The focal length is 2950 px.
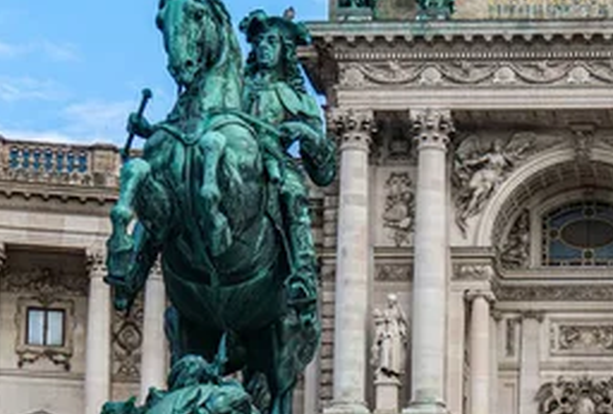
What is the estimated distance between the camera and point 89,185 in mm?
67410

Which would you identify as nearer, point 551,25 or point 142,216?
point 142,216

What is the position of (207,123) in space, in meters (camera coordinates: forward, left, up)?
(22.01, 0.74, 0.62)

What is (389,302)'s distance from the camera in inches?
2489

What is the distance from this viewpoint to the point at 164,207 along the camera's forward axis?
21.9 metres

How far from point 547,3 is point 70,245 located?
40.2 feet

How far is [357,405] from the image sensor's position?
6183 cm

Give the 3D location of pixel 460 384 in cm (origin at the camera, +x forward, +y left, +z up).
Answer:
(6387, -334, -383)

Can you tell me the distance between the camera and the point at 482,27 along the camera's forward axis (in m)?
62.6

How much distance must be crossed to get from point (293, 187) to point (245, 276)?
30.0 inches

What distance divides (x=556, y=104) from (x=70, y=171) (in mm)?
12080

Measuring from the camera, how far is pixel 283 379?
22786 mm

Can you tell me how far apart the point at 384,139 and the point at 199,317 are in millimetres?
41983

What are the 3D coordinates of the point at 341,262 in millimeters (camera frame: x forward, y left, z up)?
(63328, -744, -1180)

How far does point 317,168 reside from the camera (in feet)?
75.3

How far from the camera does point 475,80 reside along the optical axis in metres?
63.1

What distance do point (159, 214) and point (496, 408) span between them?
1704 inches

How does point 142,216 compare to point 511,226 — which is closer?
point 142,216

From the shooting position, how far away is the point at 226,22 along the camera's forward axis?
2256cm

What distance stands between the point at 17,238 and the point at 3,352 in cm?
289
